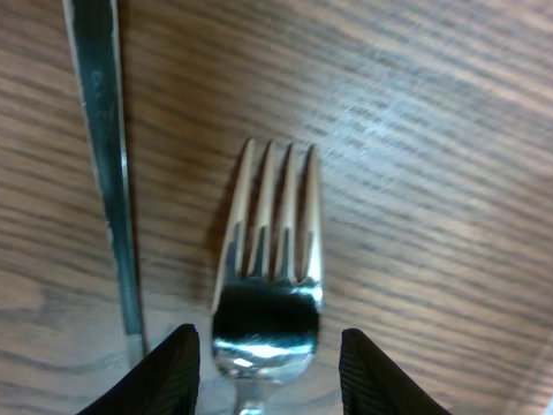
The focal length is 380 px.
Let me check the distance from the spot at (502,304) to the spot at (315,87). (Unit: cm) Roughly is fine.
Close to 9 cm.
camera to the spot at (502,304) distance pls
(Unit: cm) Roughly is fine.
It's about 11 cm away.
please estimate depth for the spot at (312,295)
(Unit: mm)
It's roughly 103 mm from the lens.
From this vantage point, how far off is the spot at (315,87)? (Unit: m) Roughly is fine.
Close to 0.10 m.
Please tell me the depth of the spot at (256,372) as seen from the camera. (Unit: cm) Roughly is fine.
Maybe 10 cm.
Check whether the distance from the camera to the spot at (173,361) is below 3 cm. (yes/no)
no
